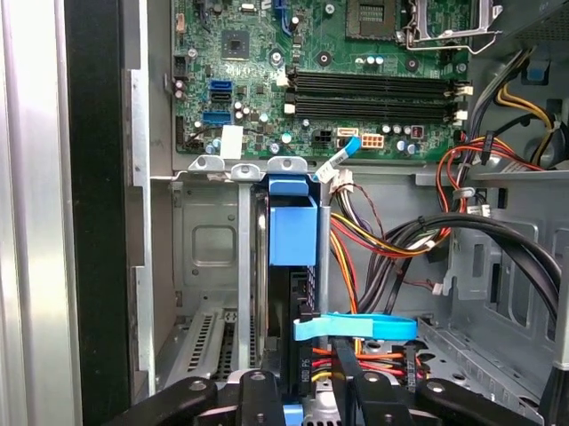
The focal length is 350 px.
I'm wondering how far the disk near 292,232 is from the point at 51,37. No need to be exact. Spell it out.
Eleven inches

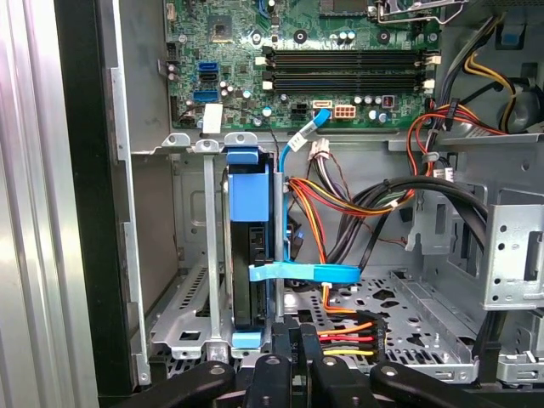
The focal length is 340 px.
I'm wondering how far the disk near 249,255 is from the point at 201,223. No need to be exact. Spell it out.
Six inches

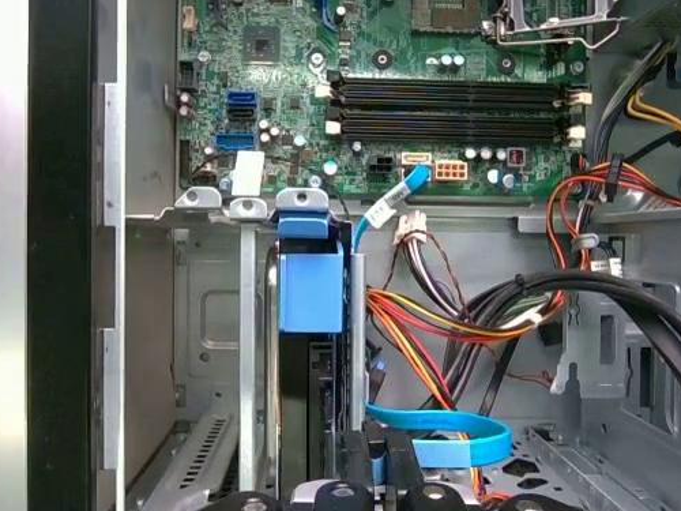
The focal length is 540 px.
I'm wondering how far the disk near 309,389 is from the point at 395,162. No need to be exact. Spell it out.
Seven inches

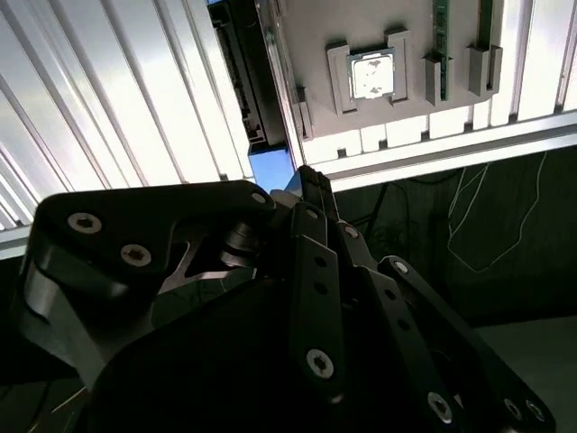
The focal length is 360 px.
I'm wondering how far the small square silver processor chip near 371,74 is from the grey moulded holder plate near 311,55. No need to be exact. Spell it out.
Two inches

